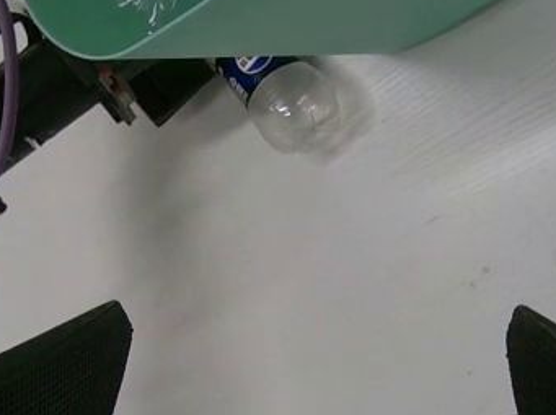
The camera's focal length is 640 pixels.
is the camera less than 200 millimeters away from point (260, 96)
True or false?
False
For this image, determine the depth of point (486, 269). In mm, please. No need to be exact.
444 millimeters
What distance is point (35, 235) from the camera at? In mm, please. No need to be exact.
718 millimeters
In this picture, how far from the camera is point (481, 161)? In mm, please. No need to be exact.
435 millimeters
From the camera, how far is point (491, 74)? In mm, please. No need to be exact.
423 millimeters
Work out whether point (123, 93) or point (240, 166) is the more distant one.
Point (240, 166)
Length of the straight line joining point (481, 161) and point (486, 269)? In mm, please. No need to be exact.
77 millimeters
